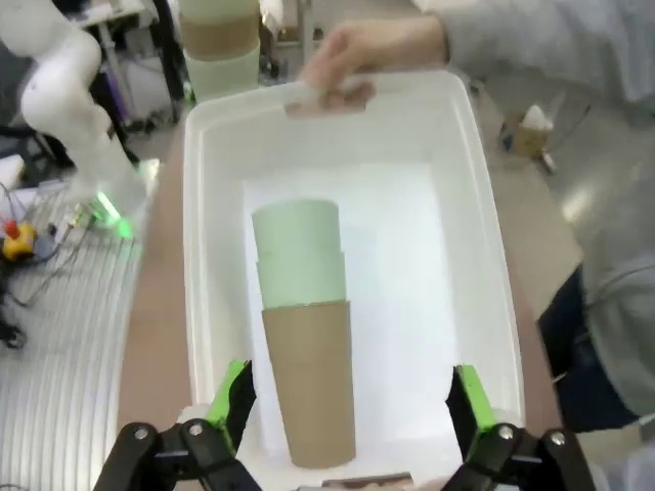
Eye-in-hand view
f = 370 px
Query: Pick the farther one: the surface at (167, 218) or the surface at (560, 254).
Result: surface at (560, 254)
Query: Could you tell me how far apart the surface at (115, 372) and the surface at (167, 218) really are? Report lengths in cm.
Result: 32.2
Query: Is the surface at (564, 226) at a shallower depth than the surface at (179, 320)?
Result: no
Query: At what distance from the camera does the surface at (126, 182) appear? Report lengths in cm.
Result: 80.0
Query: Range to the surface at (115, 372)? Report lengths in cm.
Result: 63.6
